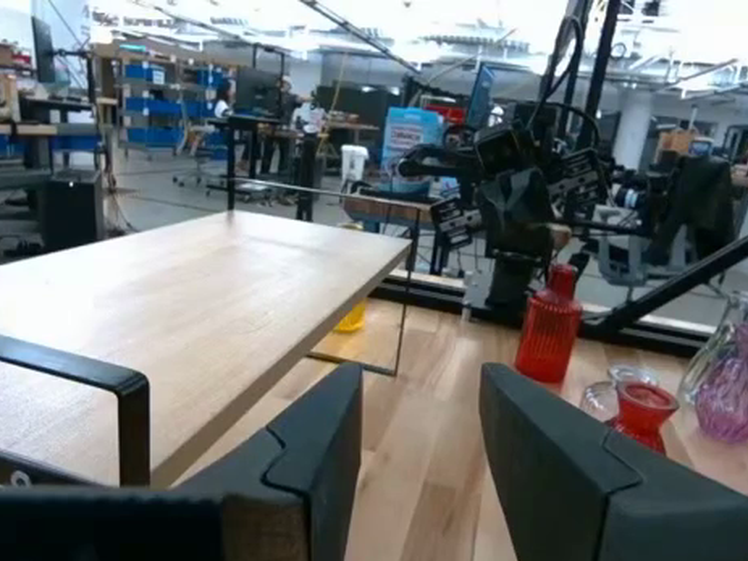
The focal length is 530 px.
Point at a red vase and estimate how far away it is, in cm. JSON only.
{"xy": [556, 309], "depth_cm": 56.2}
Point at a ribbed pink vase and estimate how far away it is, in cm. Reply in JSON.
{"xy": [731, 404], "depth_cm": 48.9}
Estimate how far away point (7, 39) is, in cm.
341.5
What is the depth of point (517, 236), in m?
0.703
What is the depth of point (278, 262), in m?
0.384
